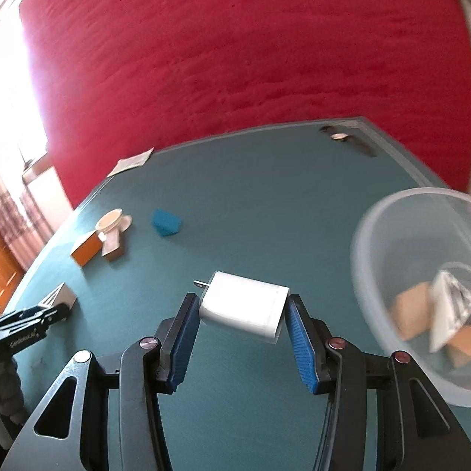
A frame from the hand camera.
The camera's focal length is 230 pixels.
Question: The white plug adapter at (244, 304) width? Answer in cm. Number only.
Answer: 2.8

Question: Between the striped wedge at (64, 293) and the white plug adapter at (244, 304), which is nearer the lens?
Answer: white plug adapter

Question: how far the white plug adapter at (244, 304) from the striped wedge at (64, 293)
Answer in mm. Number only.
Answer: 255

